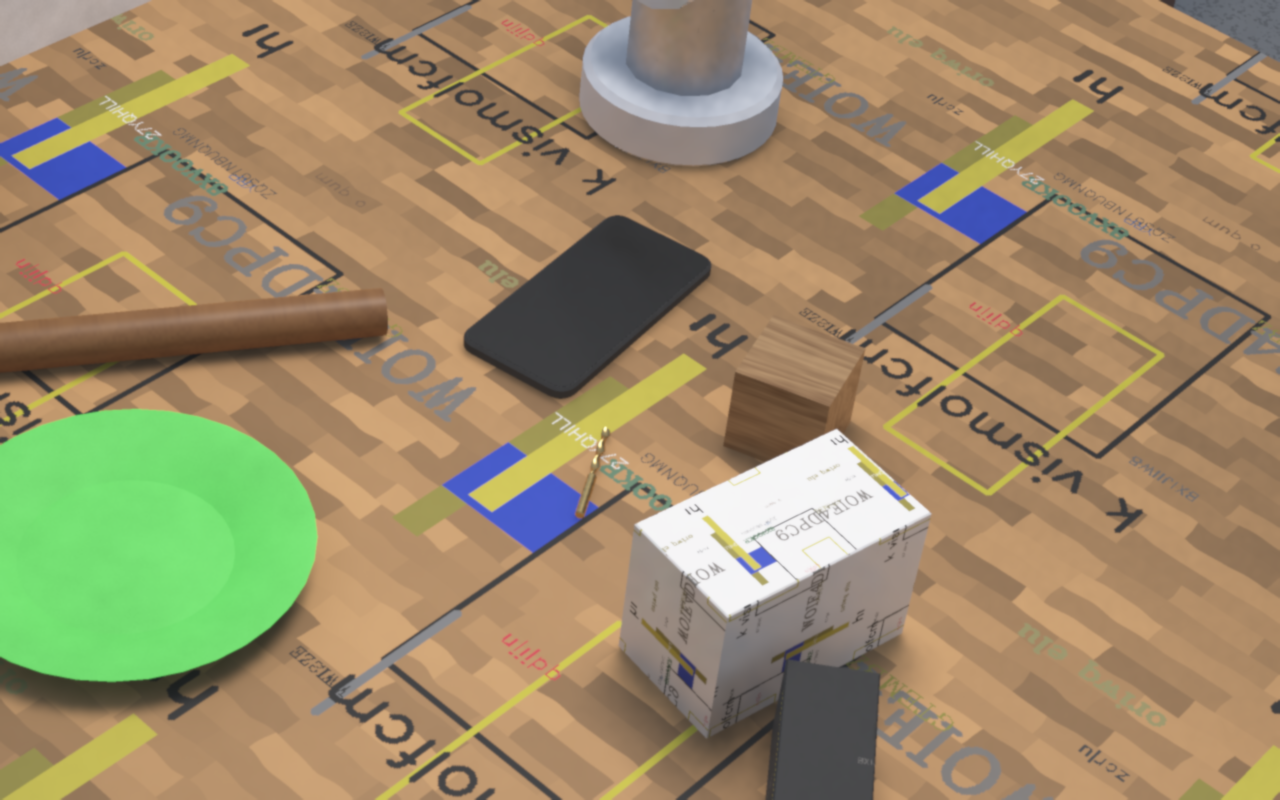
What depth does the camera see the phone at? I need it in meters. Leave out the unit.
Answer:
1.266
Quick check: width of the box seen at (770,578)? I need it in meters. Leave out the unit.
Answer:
0.095
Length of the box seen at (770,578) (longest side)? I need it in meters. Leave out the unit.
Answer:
0.148
